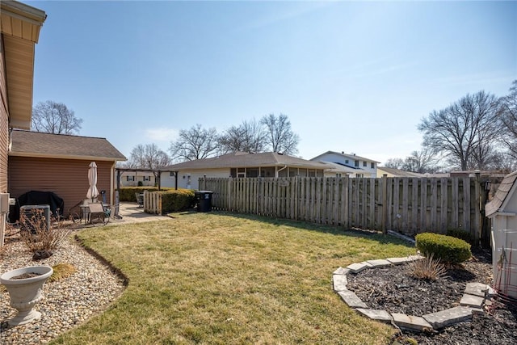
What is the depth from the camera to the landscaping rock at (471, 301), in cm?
287.4
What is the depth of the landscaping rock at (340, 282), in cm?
360.5
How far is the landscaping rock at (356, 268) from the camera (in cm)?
418.4
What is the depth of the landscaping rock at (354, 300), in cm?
307.8
